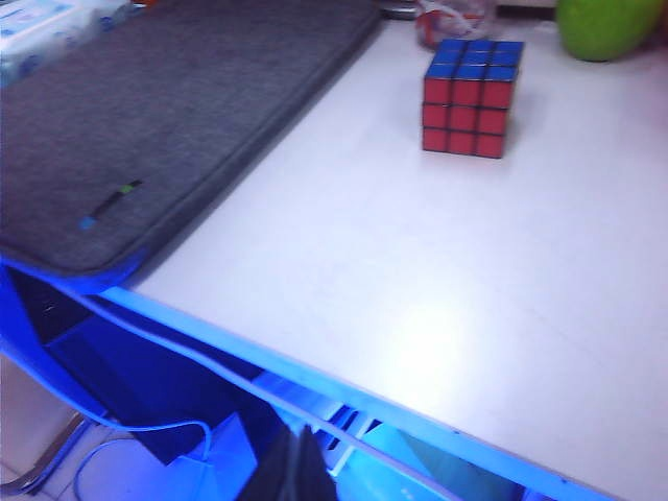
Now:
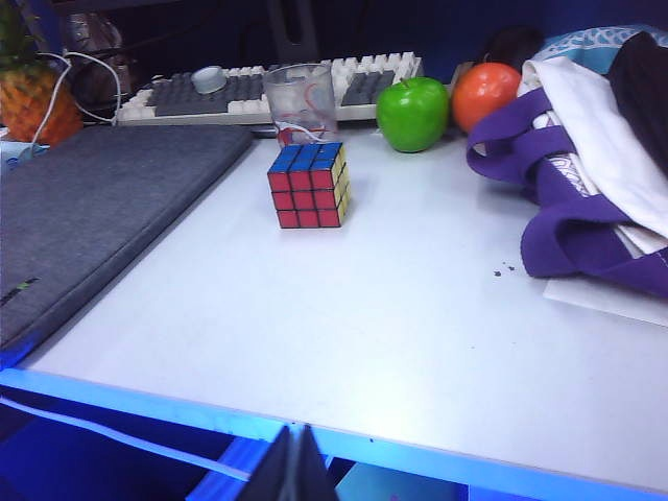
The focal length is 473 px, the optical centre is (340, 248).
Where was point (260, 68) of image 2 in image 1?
out of view
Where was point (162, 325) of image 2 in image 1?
[283, 260]
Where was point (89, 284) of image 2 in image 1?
[199, 195]
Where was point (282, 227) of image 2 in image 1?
[423, 148]
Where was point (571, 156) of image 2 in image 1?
out of view
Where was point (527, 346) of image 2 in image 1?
out of view
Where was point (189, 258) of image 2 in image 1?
[310, 174]
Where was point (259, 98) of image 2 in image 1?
out of view
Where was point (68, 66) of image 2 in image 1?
out of view
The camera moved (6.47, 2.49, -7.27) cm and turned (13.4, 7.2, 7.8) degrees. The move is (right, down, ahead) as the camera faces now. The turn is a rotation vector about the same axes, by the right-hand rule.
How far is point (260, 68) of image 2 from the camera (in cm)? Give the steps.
Same point in image 1: out of view, so can't triangulate
Depth ≈ 71.1 cm
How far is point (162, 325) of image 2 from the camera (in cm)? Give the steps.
Same point in image 1: (283, 260)
Lens distortion: small
Without the rotation = (283, 260) rotated by (-13.4, -7.2, -7.8) degrees = (228, 387)
Disparity in x = 228 − 162 = 66 px
Pixels from centre = 228 − 340 = -112 px
Depth = (focal length × move right − pixels from centre × move ahead) / disparity = (473 × 6.47 − (-112) × (-7.27)) / 66 = (3060.31 − 814.24) / 66 = 2246.07 / 66 = 34.0 cm
